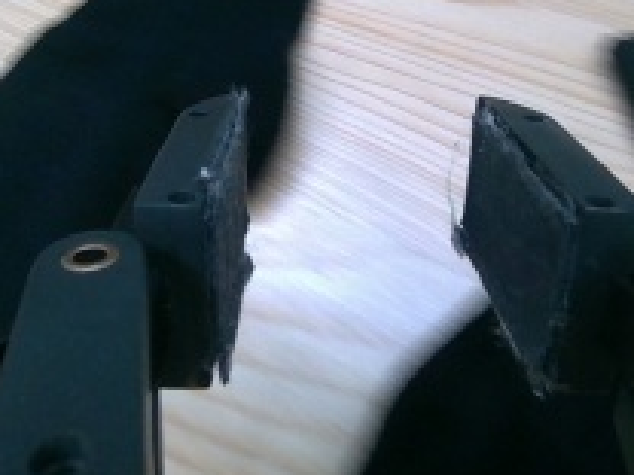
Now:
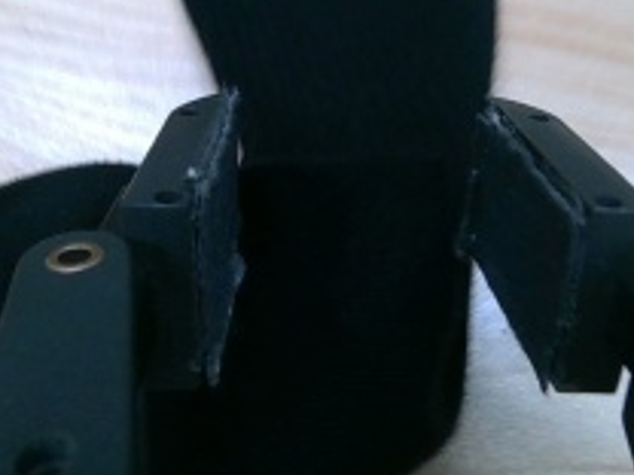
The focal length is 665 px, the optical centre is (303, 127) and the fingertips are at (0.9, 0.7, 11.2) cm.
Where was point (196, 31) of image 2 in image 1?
out of view
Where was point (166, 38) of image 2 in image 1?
[625, 167]
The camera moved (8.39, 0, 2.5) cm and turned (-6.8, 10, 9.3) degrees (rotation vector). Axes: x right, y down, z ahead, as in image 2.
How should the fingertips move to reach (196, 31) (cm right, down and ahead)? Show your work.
In image 1: out of view, so can't triangulate
Depth: about 15.7 cm
Right of the camera = (x - centre x) * depth / focal length = (196 - 303) * 15.7 / 665 = -2.5 cm
Down from the camera = (y - centre y) * depth / focal length = (31 - 127) * 15.7 / 665 = -2.3 cm
From the fingertips = (right, down, depth) - fingertips = (-2.5, -2.3, 15.7) - (0.9, 0.7, 11.2) = (-3.4, -3.0, 4.5) cm
Is that point where the fingertips would close? no
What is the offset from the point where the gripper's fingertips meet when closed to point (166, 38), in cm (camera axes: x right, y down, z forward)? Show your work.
In image 1: (625, 167)
Lens distortion: small
Corrected for the turn = (625, 167) rotated by (6.8, -10, -9.3) degrees = (489, 48)
Shift in x = 489 - 166 = 323 px
Pixels from centre = 489 - 303 = 186 px
Depth = (focal length * move right - pixels from centre * move ahead) / shift = (665 * 8.39 - 186 * 2.5) / 323 = (5579.35 - 465) / 323 = 5114.35 / 323 = 15.8 cm
Right of the camera = (x - centre x) * depth / focal length = (166 - 303) * 15.8 / 665 = -3.3 cm
Down from the camera = (y - centre y) * depth / focal length = (38 - 127) * 15.8 / 665 = -2.1 cm
From the fingertips = (right, down, depth) - fingertips = (-3.3, -2.1, 15.8) - (0.9, 0.7, 11.2) = (-4.2, -2.8, 4.6) cm
Is that point where the fingertips would close? no
